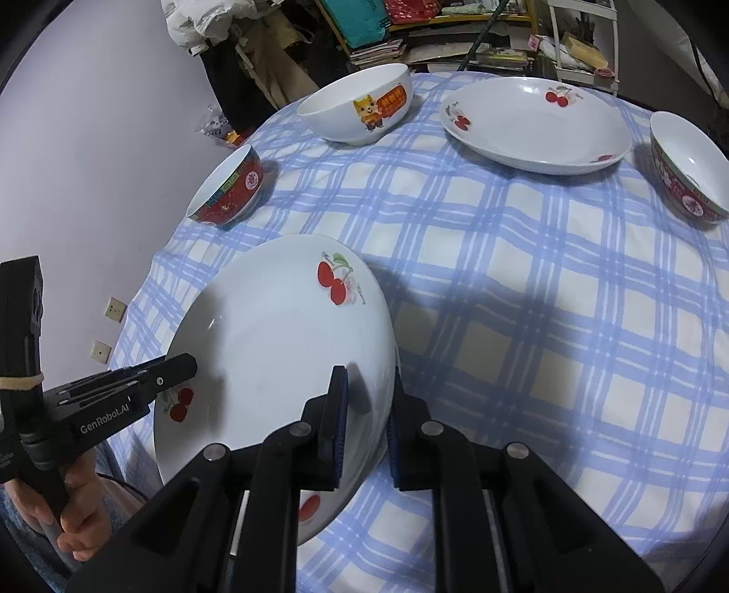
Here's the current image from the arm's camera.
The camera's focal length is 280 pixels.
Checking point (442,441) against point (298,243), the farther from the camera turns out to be point (298,243).
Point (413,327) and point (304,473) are 121 mm apart.
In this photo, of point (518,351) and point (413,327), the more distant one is point (413,327).
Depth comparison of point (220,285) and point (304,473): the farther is point (220,285).
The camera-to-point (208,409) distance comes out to 170 mm.
